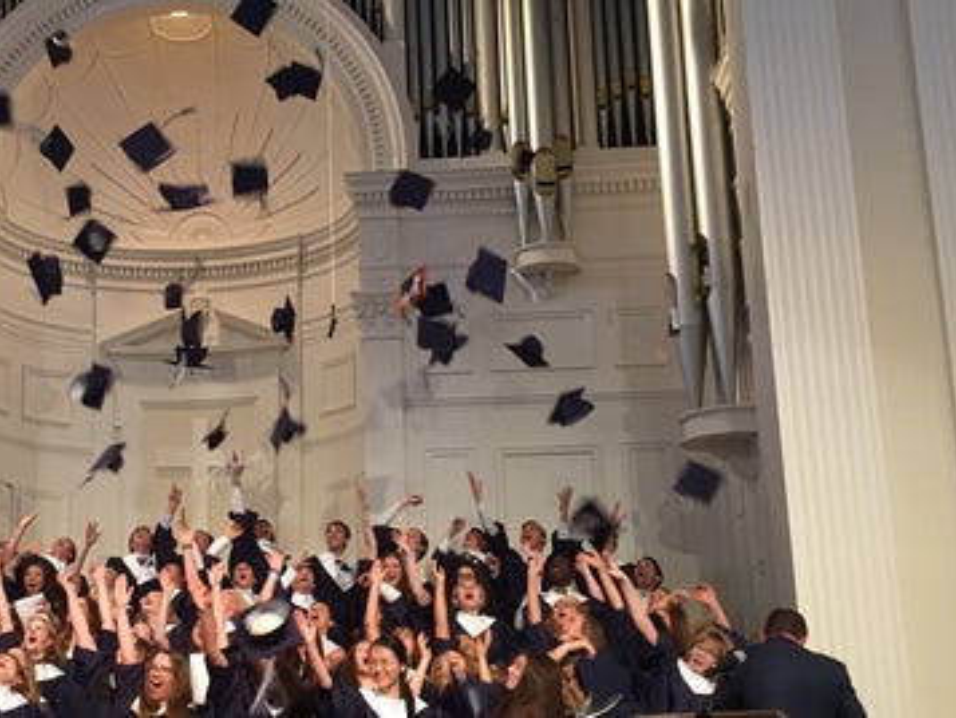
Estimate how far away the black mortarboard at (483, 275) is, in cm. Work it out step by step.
Edges: (498, 253), (480, 295)
Actual size ≈ 23.1 cm
Apparent size = √((498 − 480)² + (295 − 253)²) = 46 px
Focal length ≈ 1690 px
Depth = focal length × actual size ÷ apparent size = 1690 × 23.1 ÷ 46 = 848.7 cm
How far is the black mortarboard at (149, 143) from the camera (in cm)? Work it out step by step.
Edges: (127, 159), (164, 132)
Actual size ≈ 22.0 cm
Apparent size = √((164 − 127)² + (159 − 132)²) = 46 px
Depth = focal length × actual size ÷ apparent size = 1690 × 22.0 ÷ 46 = 808.3 cm
